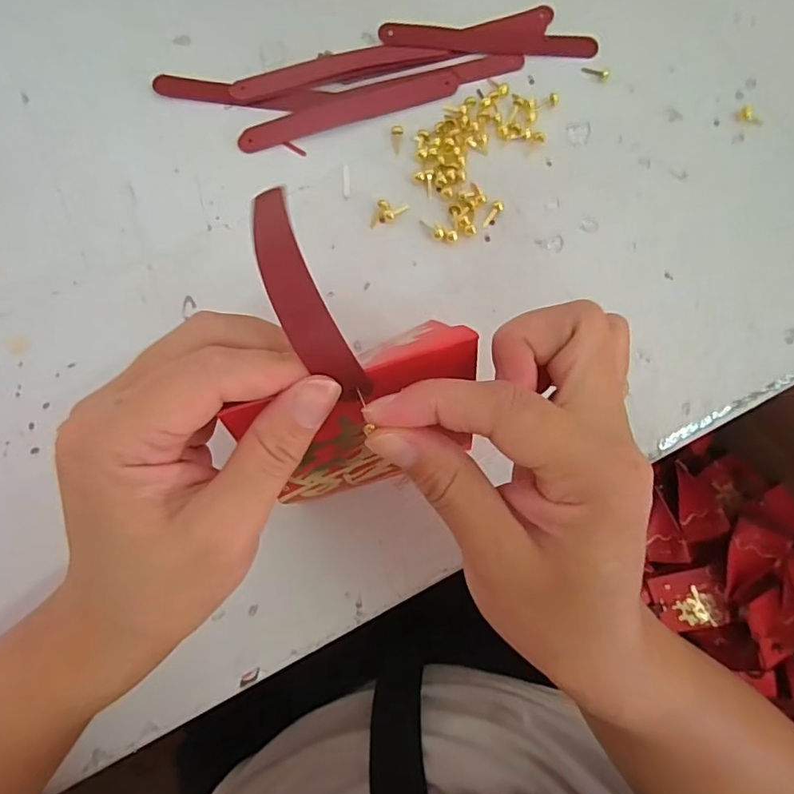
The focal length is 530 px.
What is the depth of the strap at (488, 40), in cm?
31.9
